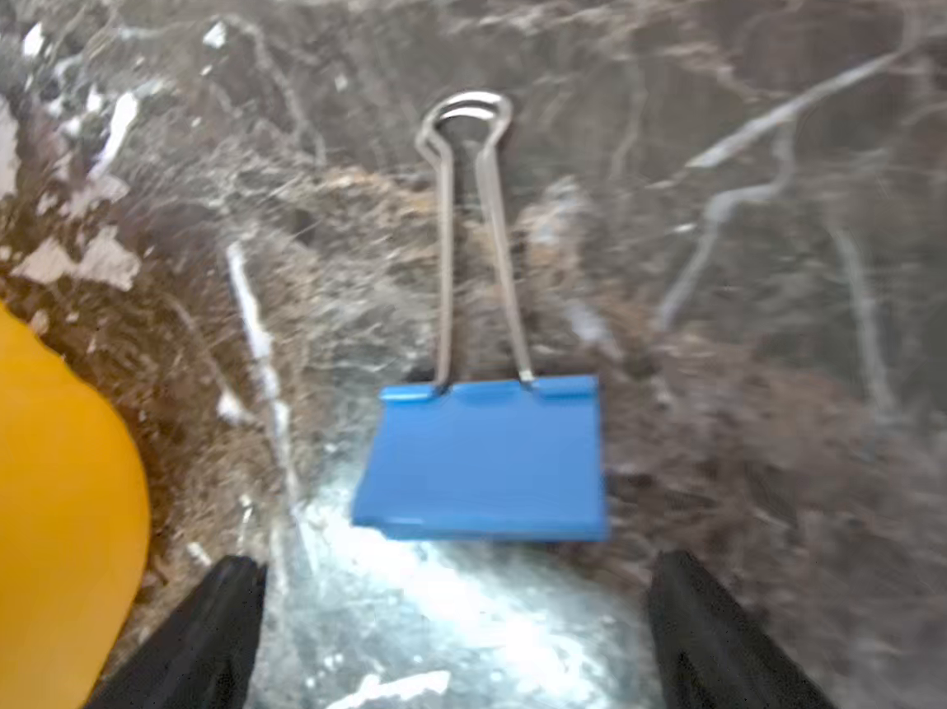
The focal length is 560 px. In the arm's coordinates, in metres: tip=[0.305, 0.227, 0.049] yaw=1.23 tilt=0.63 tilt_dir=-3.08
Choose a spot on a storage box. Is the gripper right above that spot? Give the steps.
Storage box: pixel (4, 427)
Spot straight below the gripper: (493, 520)
Offset right in the picture ≈ -0.102 m
Offset up in the picture ≈ 0.021 m
Picture right, in the arm's axes = (cos(yaw), sin(yaw)) = (cos(1.23), sin(1.23)) = (0.334, 0.942)
Picture up, in the arm's axes = (-sin(yaw), cos(yaw)) = (-0.942, 0.334)
Move = offset right · picture right + offset up · picture up = -0.102 · (0.334, 0.942) + 0.021 · (-0.942, 0.334) = (-0.054, -0.089) m
Target = tip + move = (0.305, 0.227) + (-0.054, -0.089) = (0.251, 0.138) m
Length of the move = √((-0.054)² + (-0.089)²) = 0.104 m
Lined up (within 0.02 m)? 0.104 ≥ 0.02, so no
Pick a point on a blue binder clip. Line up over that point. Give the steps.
Blue binder clip: pixel (481, 459)
Spot straight below the gripper: (493, 520)
Offset right in the picture ≈ 0.000 m
Offset up in the picture ≈ 0.017 m
Picture right, in the arm's axes = (cos(yaw), sin(yaw)) = (cos(1.23), sin(1.23)) = (0.334, 0.942)
Picture up, in the arm's axes = (-sin(yaw), cos(yaw)) = (-0.942, 0.334)
Move = offset right · picture right + offset up · picture up = 0.000 · (0.334, 0.942) + 0.017 · (-0.942, 0.334) = (-0.016, 0.006) m
Target = tip + move = (0.305, 0.227) + (-0.016, 0.006) = (0.289, 0.233) m
Length of the move = √((-0.016)² + 0.006²) = 0.017 m
Already lined up (within 0.02 m)? 0.017 < 0.02, so yes
